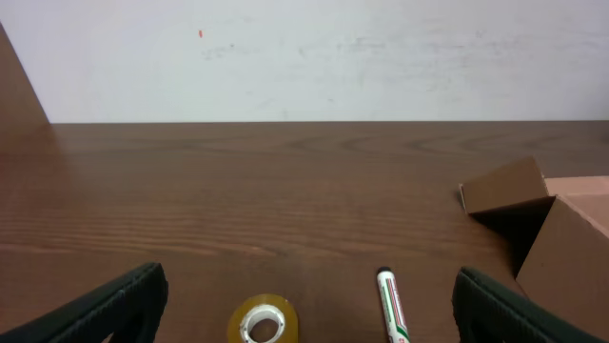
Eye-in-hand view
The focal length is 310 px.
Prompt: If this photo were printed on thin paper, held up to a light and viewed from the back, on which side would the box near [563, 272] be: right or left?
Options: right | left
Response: left

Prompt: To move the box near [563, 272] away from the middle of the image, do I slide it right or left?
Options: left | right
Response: right

